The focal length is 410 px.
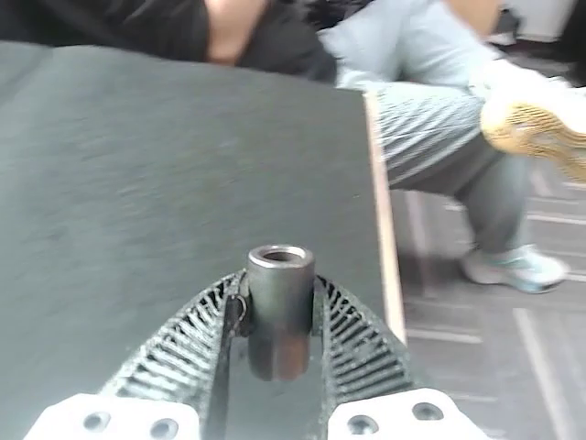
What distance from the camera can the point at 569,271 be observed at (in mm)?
1008

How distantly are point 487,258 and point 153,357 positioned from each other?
0.986 meters

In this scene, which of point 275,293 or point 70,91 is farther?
point 70,91

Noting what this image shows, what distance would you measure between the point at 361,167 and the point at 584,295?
919 millimetres

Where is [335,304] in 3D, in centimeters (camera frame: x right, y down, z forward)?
(1.3, 2.5, 11.3)

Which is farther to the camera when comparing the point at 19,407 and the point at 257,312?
the point at 19,407

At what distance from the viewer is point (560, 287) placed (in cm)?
96.2

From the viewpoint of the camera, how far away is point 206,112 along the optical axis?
34.6 centimetres

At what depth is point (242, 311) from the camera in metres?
0.117

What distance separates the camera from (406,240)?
1.033 meters

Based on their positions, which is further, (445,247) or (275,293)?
(445,247)

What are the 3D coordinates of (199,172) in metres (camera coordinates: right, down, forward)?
(-0.064, -0.029, 0.298)

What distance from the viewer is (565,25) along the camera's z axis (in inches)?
73.51

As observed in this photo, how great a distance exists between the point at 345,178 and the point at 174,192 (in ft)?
0.404

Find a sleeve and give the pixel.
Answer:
(279, 266)

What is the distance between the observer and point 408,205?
1116mm

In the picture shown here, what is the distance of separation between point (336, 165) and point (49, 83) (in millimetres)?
247

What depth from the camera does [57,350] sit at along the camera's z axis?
0.664ft
